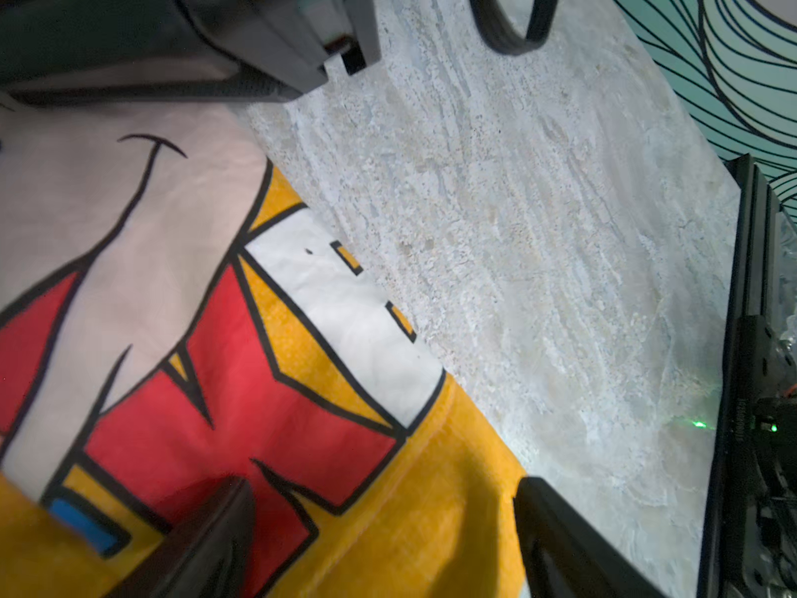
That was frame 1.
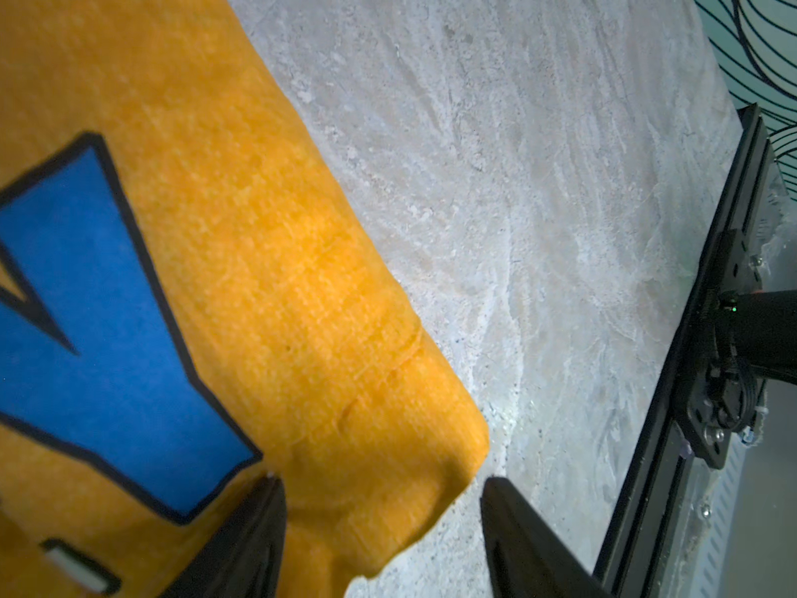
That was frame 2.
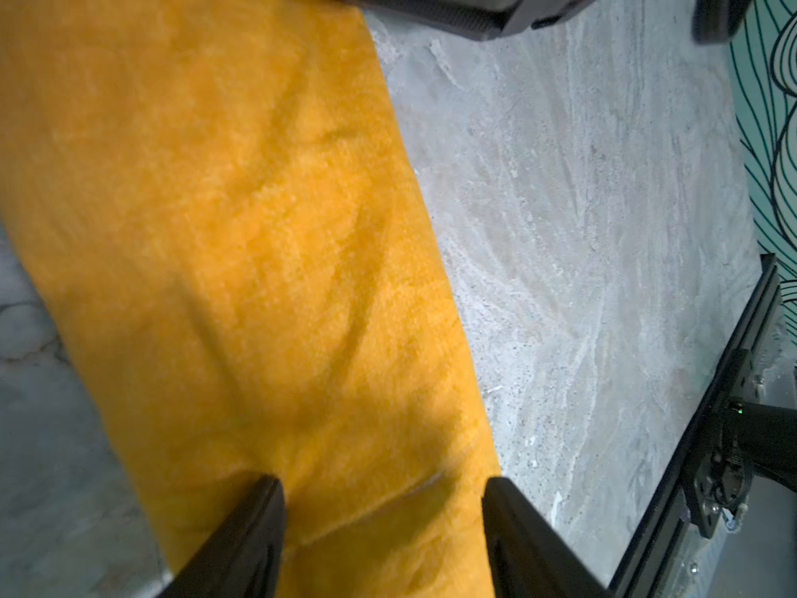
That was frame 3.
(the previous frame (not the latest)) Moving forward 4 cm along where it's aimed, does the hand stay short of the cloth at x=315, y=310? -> Nope
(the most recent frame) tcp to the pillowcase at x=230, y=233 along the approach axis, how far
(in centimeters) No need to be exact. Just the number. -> 3
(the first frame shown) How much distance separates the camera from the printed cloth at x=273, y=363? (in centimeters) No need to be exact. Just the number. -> 10
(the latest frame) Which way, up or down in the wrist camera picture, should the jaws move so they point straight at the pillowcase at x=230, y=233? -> up
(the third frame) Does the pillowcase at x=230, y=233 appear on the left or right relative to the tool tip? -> left
